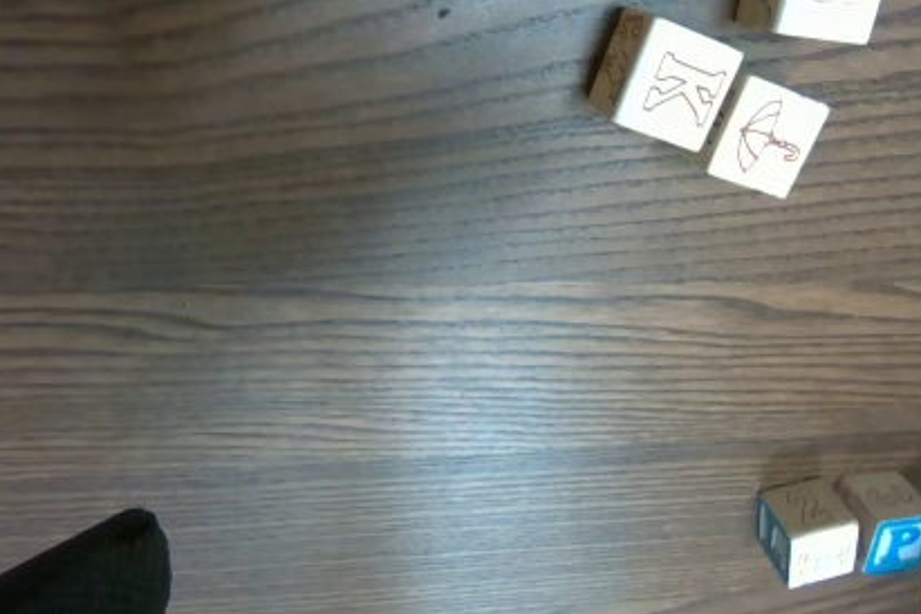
(1) Vertical misalignment, gripper frame, to the pale block at (662, 84): how much and which way? Tell me briefly.
Solution: Approximately 0.036 metres up.
(2) Fingertips to the blue-P block at (901, 543): how far? Tell me briefly.
Solution: Approximately 0.275 metres.
(3) How far ahead of the fingertips, in the direction they point, is the pale block at (662, 84)? Tell me briefly.
Solution: Looks like 0.135 metres.
(4) Could you work out how far sideways the hand needs to shift to line up with the pale block at (662, 84)? Tell me briefly.
Solution: Close to 0.034 metres to the right.
